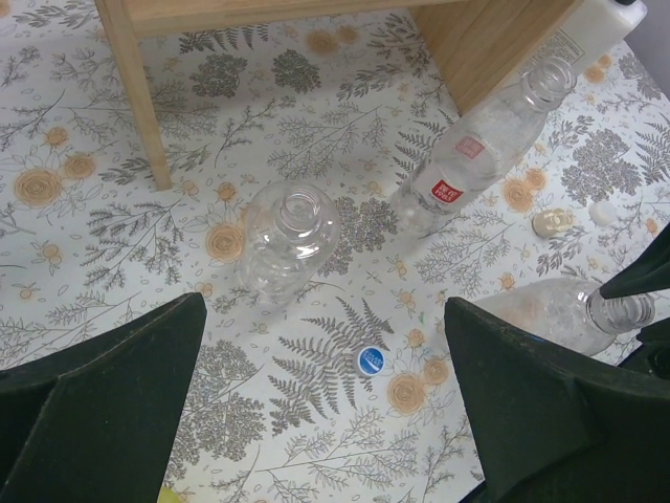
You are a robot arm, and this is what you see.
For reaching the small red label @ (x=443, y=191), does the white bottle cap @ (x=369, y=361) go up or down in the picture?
Up.
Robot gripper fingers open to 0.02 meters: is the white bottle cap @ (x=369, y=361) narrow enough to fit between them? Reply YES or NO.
NO.
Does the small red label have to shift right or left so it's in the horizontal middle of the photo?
Left.
